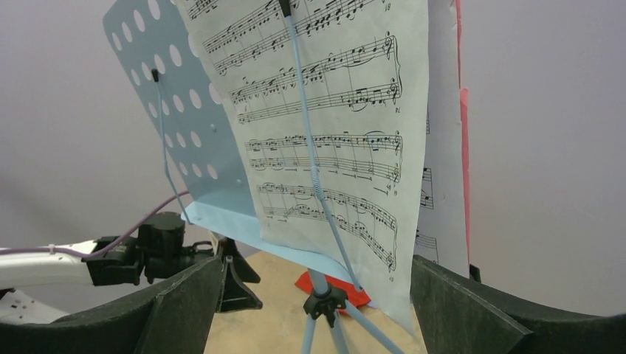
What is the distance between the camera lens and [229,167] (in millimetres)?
349

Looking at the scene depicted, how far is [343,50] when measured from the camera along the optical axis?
181 mm

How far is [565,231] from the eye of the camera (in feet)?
1.628

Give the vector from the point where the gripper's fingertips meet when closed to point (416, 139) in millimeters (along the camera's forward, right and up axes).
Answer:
(18, 52, 57)

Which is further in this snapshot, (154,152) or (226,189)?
(154,152)

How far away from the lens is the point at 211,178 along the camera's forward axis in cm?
39.7

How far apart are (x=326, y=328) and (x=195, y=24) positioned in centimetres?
66.1

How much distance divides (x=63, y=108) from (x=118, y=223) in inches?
12.10

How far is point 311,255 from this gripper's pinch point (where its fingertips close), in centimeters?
13.8

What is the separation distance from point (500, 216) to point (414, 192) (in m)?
0.540

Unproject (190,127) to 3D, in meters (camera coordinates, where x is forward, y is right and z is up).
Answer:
(0.364, -0.147, 0.061)

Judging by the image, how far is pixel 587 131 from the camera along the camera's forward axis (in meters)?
0.413

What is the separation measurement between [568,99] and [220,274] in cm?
48.9

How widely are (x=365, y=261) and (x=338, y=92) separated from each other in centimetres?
11.2

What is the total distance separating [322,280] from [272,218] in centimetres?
18.1

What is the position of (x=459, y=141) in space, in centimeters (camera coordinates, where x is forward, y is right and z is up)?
(15.5, 6.8, 1.9)

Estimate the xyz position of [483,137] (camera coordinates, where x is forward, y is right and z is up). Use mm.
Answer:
(579, 300, 79)

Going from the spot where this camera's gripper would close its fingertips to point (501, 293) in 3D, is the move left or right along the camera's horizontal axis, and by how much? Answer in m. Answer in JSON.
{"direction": "right", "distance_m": 0.053}

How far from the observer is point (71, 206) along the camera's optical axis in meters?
0.779

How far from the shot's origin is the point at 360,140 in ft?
0.636

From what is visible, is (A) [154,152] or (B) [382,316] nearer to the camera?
(B) [382,316]

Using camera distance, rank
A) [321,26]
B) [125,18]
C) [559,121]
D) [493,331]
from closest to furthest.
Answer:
1. [493,331]
2. [321,26]
3. [125,18]
4. [559,121]

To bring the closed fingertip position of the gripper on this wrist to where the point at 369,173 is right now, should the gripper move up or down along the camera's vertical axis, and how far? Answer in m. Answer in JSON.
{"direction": "up", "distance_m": 0.040}

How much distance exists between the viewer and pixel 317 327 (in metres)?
0.727

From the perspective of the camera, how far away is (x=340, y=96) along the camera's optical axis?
193 mm

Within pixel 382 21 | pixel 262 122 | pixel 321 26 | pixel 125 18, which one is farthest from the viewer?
pixel 125 18

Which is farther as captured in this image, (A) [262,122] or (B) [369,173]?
(A) [262,122]
